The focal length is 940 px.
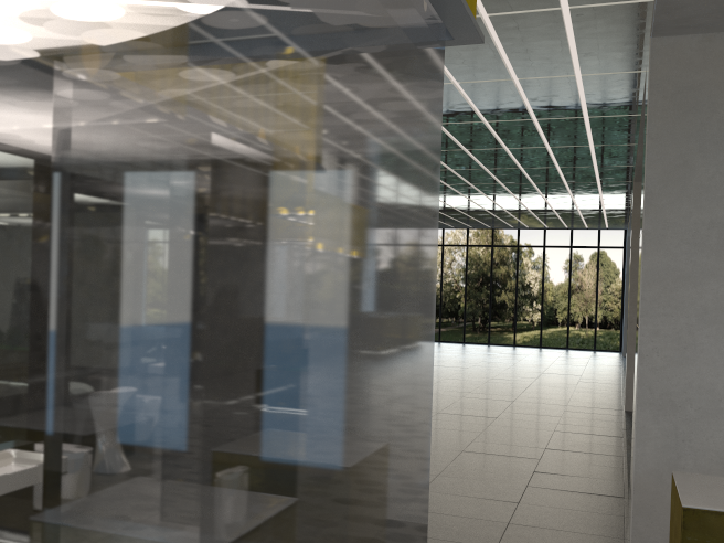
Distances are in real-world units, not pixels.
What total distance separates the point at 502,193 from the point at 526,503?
20771 millimetres

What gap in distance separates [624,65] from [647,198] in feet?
14.1

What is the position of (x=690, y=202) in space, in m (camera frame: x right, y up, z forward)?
(3.24, 0.69, 10.60)

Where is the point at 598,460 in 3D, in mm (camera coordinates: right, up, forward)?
(3719, -3090, 16461)

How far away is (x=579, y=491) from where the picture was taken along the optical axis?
13.7 m

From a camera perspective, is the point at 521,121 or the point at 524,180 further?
the point at 524,180

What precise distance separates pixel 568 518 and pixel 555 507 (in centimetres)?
57

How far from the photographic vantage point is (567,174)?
27301 millimetres

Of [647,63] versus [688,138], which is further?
[647,63]

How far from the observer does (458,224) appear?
47.9 metres

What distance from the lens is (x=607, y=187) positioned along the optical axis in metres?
30.3

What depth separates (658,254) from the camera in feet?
35.0

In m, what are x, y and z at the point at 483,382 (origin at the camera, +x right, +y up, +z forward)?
(3.47, -3.31, 29.33)

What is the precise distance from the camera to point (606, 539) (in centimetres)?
1116

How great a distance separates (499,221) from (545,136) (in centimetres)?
2459

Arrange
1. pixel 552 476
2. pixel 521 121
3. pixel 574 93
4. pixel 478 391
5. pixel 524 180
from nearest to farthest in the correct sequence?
pixel 552 476 → pixel 574 93 → pixel 521 121 → pixel 478 391 → pixel 524 180

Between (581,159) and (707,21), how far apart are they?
14129 mm

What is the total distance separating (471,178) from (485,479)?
50.1 ft

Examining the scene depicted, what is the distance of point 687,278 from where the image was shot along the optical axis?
10.6 meters

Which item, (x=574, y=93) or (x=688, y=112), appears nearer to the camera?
(x=688, y=112)

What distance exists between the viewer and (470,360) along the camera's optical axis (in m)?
38.5

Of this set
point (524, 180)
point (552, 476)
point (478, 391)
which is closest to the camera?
point (552, 476)

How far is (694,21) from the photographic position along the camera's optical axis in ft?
33.3
